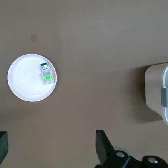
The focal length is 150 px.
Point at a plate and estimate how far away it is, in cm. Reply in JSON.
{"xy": [24, 81], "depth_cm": 57.9}
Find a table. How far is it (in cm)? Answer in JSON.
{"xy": [51, 147], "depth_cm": 62.7}
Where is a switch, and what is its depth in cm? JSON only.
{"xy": [46, 74], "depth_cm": 56.1}
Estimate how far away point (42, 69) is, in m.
0.562
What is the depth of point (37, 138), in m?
0.616
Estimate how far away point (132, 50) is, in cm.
61.3
